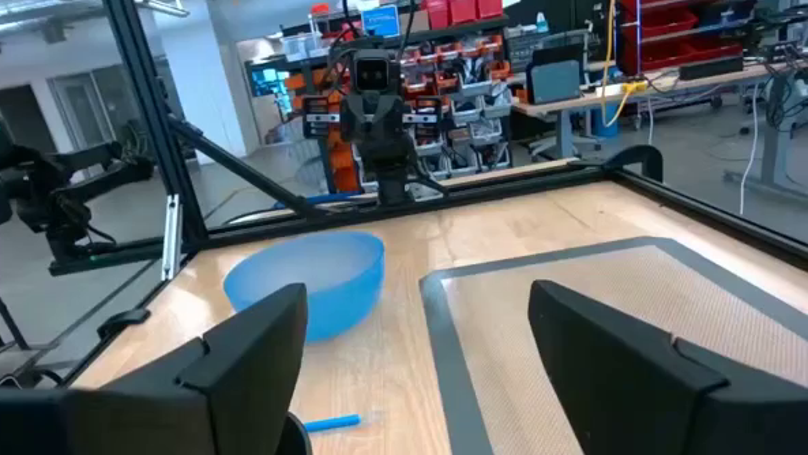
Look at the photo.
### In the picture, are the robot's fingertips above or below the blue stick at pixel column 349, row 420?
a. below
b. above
b. above

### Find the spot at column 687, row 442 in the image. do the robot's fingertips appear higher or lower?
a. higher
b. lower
a. higher

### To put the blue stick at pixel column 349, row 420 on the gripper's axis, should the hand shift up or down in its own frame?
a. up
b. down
b. down

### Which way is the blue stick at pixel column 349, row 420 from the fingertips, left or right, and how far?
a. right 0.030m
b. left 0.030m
b. left 0.030m

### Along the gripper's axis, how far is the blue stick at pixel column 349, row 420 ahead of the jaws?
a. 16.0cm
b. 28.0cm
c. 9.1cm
a. 16.0cm

